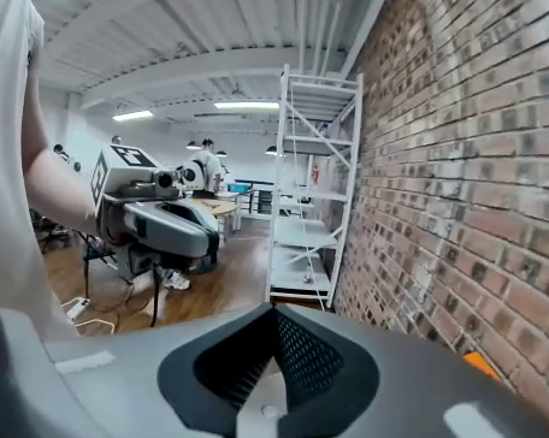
How far is the spot at (393, 307) from me, looking through this camera? Use a full sentence.
Answer:
The estimated depth of the spot at (393, 307) from the camera is 0.647 metres.
quick check: the spot at (378, 242) or the spot at (361, 183) closer to cam? Use a full sentence.
Answer:
The spot at (378, 242) and the spot at (361, 183) differ in depth, and the closer of them is the spot at (378, 242).
Which has the larger depth value, the spot at (199, 241) or the spot at (428, 138)? Use a full sentence.
Answer:
Between the spot at (199, 241) and the spot at (428, 138), the more distant from the lens is the spot at (428, 138).
Now determine: the spot at (110, 196) or the spot at (302, 301), which is farther from the camera? Use a full sentence.
Answer:
Comparing the spot at (110, 196) with the spot at (302, 301), the object at greater depth is the spot at (302, 301).
Next, the distance between the spot at (378, 242) and the spot at (393, 307). Use a full sentence.
Answer:
Taking depth into account, the spot at (378, 242) and the spot at (393, 307) are 0.353 metres apart.
Measure how far the spot at (361, 183) and the spot at (199, 241) are from each other. Use a full sentence.
Answer:
The spot at (361, 183) and the spot at (199, 241) sit about 1.297 metres from each other.
How far is the spot at (302, 301) away from the spot at (428, 138)? Use a full sentence.
Answer:
The direct distance between the spot at (302, 301) and the spot at (428, 138) works out to 1.550 metres.
